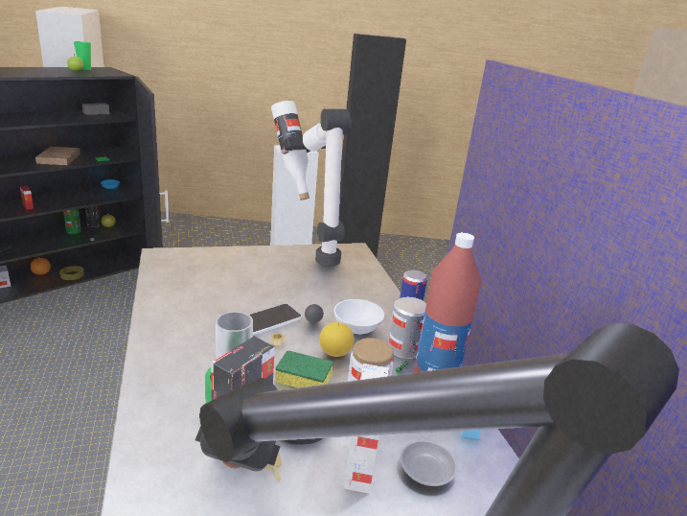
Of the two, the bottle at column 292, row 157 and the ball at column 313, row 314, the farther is the bottle.
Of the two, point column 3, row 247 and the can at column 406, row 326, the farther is point column 3, row 247.
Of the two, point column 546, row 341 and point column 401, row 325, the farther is point column 546, row 341.
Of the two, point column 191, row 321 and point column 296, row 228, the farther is point column 296, row 228.
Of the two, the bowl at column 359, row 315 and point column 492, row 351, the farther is point column 492, row 351.
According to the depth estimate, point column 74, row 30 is 8.0 ft from the camera.
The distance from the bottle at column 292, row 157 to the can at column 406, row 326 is 2.5 ft.
